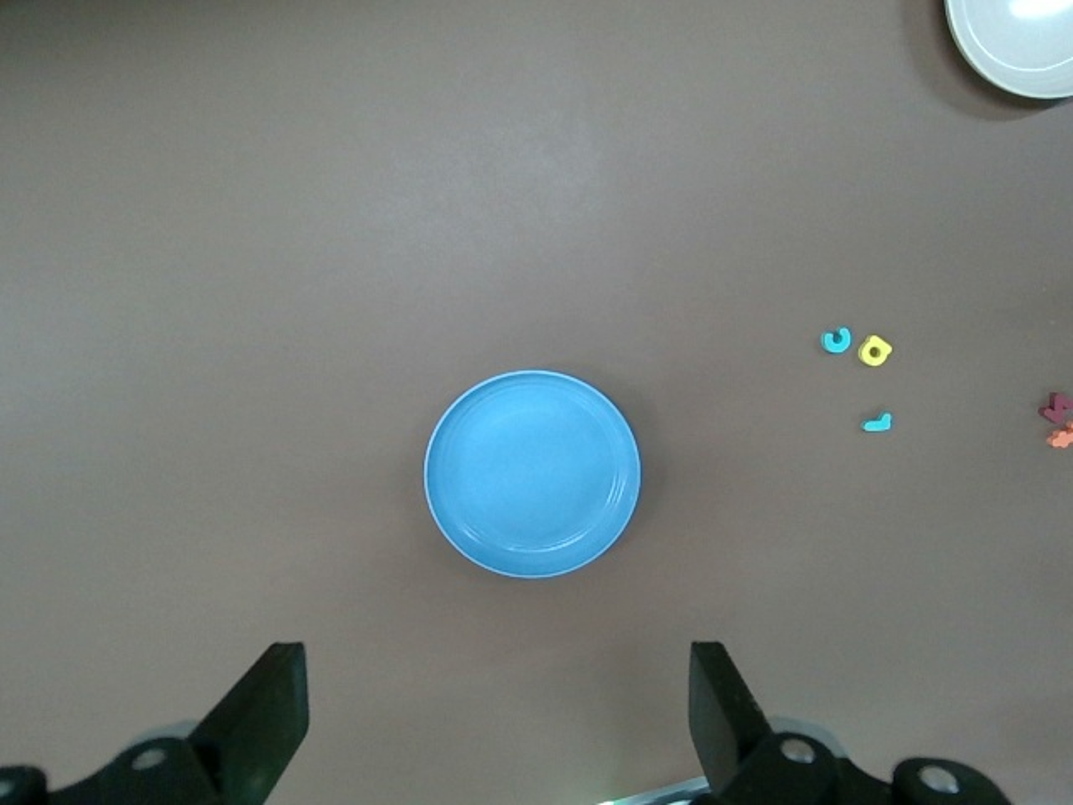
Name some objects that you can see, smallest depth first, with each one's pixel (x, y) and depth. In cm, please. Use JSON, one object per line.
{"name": "blue toy letter", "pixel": [840, 341], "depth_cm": 60.1}
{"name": "yellow toy letter", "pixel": [874, 349], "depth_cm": 60.1}
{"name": "blue plate", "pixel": [528, 473], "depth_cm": 61.5}
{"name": "blue toy letter", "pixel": [884, 421], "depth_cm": 61.5}

